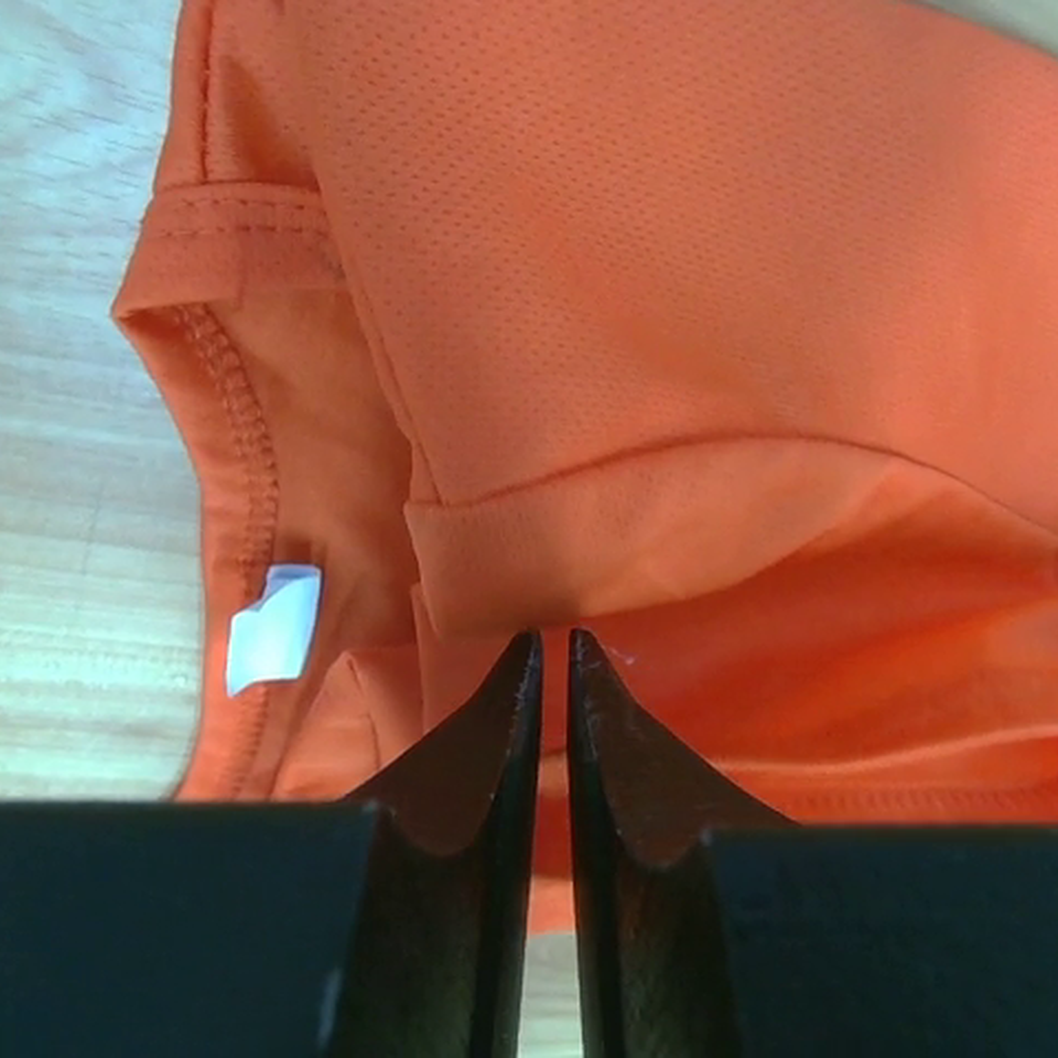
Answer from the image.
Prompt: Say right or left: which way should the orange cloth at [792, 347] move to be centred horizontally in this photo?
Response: left

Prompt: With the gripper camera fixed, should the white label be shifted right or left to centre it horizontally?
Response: right

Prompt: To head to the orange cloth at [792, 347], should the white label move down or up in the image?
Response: up

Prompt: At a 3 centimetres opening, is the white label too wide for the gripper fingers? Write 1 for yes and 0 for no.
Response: 0

